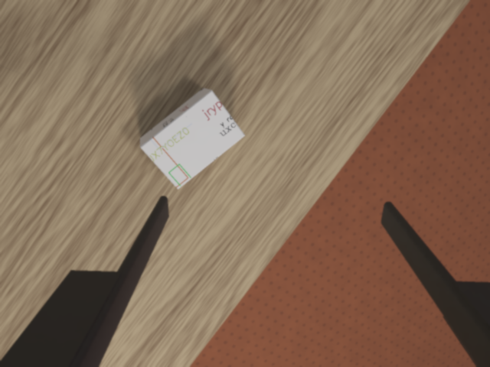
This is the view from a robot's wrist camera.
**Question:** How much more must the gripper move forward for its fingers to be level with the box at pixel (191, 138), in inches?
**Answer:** Roughly 5.8 inches

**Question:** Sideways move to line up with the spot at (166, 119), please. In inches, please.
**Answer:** 3.2 inches to the left

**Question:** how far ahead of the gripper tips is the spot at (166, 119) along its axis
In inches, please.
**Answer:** Roughly 6.7 inches

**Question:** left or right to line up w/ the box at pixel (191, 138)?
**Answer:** Left

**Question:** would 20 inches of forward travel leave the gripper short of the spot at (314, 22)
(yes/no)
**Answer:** No

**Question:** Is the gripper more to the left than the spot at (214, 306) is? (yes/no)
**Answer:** No

